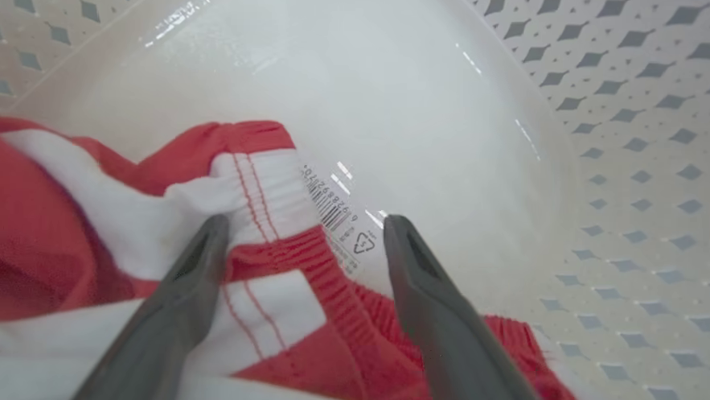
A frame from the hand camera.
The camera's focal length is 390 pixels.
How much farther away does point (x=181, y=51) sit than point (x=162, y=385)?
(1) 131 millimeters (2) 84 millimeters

2

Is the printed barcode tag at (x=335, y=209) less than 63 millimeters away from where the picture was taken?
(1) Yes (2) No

2

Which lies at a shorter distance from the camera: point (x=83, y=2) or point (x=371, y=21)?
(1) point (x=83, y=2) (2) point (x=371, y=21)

1

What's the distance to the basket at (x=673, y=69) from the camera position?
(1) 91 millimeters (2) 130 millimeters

2

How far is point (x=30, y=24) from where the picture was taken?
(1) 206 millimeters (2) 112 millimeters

2

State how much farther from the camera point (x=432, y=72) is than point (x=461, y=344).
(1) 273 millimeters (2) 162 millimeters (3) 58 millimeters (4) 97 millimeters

4

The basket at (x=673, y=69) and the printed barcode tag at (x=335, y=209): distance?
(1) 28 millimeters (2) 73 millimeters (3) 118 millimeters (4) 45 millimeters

3

